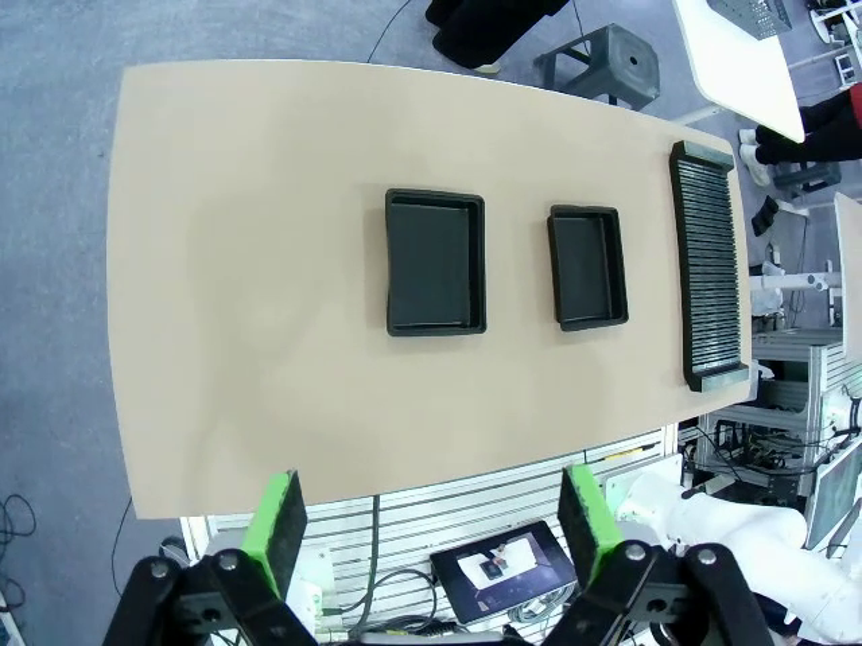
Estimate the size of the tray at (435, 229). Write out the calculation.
Physical size ≈ 19.1 cm
Edges: (434, 191), (436, 335)
Size in pixels = √((436 − 434)² + (335 − 191)²) = 144 px
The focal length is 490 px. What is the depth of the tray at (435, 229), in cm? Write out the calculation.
Distance from the camera = focal length × physical size / size in pixels = 490 × 19.1 / 144 = 65.0 cm
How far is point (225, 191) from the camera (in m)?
0.552
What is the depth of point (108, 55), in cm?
115.1
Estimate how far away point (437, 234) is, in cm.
65.6
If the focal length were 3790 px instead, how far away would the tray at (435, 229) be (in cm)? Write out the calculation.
Distance from the camera = focal length × physical size / size in pixels = 3790 × 19.1 / 144 = 502.7 cm
